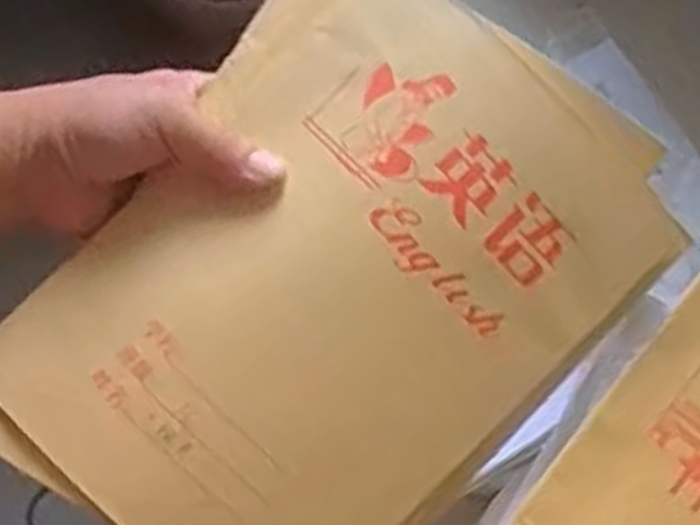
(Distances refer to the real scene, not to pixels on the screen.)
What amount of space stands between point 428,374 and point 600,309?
0.080m

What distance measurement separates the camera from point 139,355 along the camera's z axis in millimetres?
438

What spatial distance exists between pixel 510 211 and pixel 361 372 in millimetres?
94

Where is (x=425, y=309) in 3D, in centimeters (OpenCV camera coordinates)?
(3.2, 2.0, 44.2)

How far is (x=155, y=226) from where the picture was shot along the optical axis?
17.61 inches

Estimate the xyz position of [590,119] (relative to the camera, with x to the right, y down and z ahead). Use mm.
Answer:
(104, -62, 442)

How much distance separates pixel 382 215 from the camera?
43.9 cm

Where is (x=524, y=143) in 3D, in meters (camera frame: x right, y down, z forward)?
(0.075, -0.051, 0.441)

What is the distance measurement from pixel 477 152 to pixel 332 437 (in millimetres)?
136

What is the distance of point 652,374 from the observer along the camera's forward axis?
0.454m

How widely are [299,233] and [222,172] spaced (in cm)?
4.1

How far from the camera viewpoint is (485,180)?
44.0 cm

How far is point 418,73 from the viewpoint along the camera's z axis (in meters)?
0.445

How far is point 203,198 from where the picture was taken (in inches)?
17.44

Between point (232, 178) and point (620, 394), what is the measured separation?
0.192m

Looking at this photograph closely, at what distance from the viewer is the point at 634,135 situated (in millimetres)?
453

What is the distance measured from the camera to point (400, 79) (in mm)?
446

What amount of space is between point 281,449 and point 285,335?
49 millimetres
